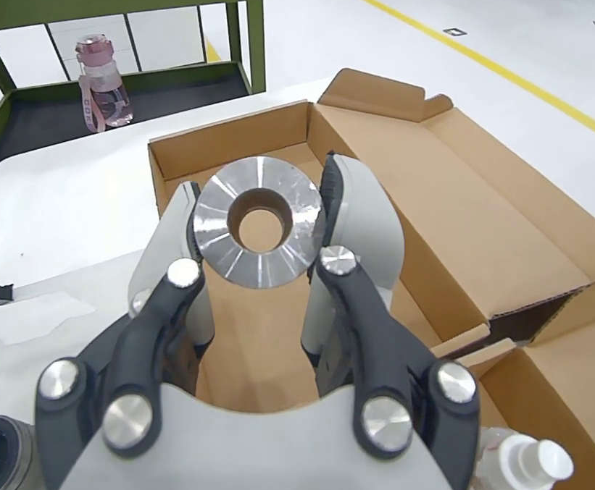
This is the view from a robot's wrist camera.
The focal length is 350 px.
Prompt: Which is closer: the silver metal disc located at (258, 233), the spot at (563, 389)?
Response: the spot at (563, 389)

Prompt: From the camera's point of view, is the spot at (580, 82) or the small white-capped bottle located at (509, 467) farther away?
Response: the spot at (580, 82)

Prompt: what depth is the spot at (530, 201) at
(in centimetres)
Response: approximately 43.1 cm

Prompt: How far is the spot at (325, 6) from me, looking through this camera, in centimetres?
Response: approximately 226.9 cm

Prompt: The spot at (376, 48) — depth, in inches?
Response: approximately 73.7 in

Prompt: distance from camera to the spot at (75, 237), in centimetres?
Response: approximately 39.4 cm

